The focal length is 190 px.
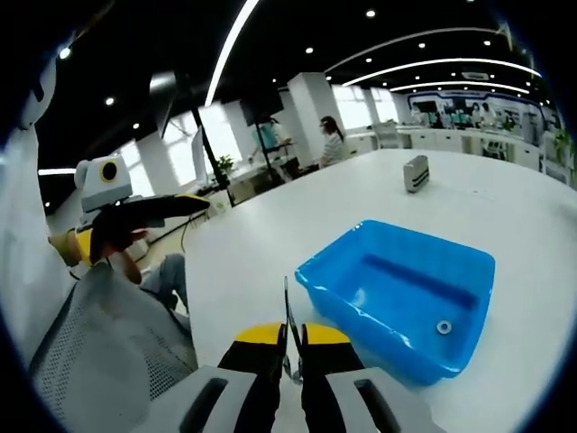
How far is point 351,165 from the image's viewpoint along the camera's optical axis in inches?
30.82

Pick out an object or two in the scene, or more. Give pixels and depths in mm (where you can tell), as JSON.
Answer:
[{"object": "tweezers", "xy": [287, 328]}, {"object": "container", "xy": [405, 280], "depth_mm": 181}]

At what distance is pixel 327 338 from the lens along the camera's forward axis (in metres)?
0.080

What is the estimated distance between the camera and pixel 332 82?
4115mm

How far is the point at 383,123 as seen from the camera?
231.4 centimetres

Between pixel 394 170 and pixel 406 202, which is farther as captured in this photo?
pixel 394 170

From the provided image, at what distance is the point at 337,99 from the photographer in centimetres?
431.3

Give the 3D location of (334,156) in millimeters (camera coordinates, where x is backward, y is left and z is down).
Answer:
(-2019, -499, -849)

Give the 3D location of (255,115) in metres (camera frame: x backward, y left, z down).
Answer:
(-1.610, 0.351, -1.145)

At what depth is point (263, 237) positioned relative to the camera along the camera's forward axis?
0.391 meters

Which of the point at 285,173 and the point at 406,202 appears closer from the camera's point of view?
the point at 406,202

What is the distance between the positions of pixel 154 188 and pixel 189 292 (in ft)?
14.422

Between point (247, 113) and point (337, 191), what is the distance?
5.799 feet

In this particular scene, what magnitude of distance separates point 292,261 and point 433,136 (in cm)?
263.7

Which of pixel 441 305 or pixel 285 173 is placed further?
pixel 285 173

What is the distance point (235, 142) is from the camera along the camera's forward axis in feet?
13.342

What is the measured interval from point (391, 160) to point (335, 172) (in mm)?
266

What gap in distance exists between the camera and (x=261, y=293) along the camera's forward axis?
0.243m
